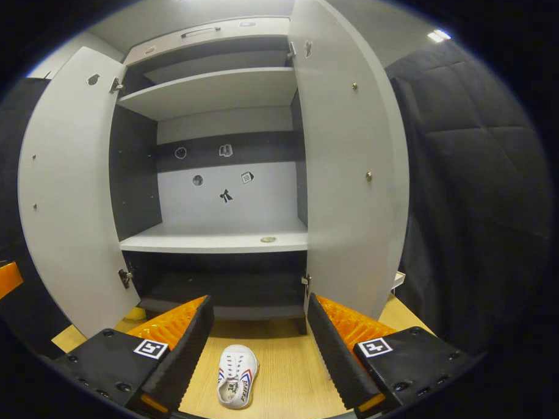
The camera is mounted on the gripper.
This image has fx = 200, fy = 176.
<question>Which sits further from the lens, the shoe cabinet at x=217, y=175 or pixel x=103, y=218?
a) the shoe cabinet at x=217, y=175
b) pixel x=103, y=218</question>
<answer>a</answer>
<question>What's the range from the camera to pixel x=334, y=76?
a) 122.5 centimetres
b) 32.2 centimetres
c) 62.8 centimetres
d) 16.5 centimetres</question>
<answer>d</answer>
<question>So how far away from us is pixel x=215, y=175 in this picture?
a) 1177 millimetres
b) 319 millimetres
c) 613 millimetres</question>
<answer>c</answer>
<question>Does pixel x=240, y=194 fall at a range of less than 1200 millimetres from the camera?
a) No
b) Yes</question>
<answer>b</answer>
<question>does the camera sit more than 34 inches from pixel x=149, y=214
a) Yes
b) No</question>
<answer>b</answer>
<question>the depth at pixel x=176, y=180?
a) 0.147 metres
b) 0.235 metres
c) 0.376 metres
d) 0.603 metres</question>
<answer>d</answer>
